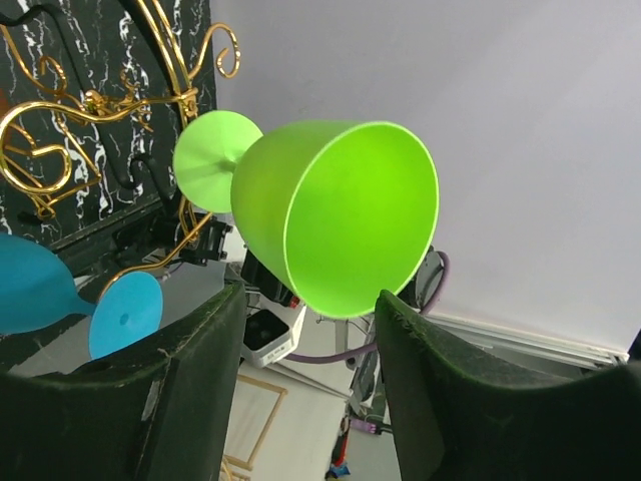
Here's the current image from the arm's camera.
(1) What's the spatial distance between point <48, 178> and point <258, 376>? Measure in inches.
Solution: 106.4 inches
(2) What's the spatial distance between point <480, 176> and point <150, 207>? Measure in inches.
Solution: 24.6 inches
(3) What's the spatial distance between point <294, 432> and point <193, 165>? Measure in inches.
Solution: 110.7 inches
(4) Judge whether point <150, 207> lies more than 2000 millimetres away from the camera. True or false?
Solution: False
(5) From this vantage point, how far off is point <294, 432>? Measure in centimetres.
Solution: 272.4 centimetres
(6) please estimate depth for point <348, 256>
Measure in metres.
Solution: 0.205 metres
